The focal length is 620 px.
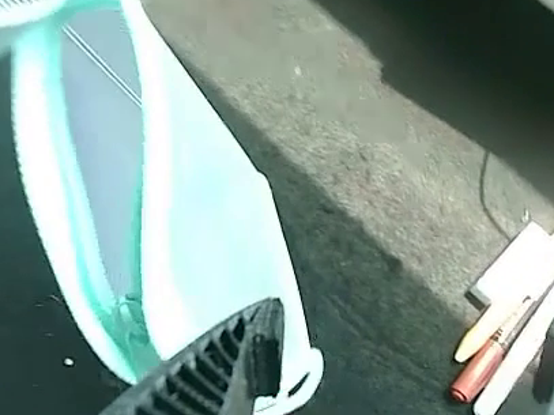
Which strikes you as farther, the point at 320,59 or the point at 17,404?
the point at 320,59

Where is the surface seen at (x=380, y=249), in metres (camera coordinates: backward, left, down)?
(-0.388, -0.065, 0.027)

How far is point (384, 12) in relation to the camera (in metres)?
0.459

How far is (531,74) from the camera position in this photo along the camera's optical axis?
45.2 centimetres

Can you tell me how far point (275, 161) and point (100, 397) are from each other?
0.176 meters

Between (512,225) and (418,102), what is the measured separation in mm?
106

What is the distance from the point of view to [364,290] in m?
0.375

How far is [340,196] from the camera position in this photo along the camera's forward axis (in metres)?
0.399

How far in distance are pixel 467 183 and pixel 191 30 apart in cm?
21.6

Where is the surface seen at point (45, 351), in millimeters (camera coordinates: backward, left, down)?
(-334, 122, 76)

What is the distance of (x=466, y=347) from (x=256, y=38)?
25.0cm

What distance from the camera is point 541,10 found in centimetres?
47.2

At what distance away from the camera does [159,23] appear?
1.417ft

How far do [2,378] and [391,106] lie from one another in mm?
291

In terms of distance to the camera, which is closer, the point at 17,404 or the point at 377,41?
the point at 17,404

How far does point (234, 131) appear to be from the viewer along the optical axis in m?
0.408

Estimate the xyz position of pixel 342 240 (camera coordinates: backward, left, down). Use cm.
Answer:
(-38.7, -4.1, 2.1)

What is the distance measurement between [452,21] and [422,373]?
26.4 cm

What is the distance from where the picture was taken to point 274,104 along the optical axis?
0.419 m

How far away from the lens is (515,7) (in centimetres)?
47.2
